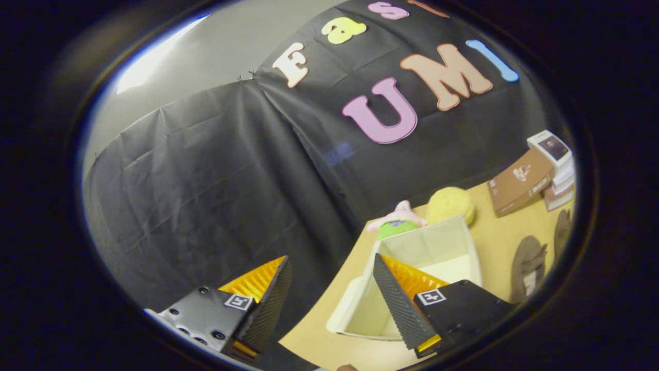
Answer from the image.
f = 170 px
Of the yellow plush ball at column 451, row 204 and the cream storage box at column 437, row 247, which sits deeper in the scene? The yellow plush ball
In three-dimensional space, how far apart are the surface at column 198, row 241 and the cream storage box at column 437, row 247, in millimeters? 839 millimeters
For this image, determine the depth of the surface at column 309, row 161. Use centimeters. 95.8 centimeters
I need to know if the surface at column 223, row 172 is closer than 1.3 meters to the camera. Yep
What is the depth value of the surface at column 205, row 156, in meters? 0.634 meters
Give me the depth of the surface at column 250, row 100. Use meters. 0.863 meters
